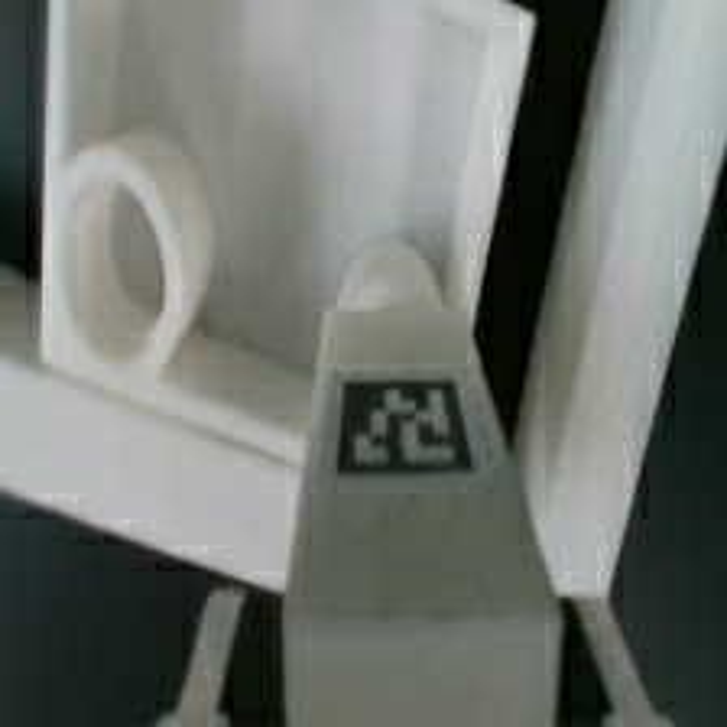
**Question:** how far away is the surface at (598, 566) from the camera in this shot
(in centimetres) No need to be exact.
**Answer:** 13 cm

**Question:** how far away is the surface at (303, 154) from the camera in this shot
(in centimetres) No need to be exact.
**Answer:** 14 cm

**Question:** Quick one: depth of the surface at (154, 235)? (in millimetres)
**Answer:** 143 mm

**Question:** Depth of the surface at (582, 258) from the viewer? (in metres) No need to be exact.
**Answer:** 0.13 m

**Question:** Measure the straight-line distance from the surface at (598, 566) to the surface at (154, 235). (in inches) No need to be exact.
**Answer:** 5 in

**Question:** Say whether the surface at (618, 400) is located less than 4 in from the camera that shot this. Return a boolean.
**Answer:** false

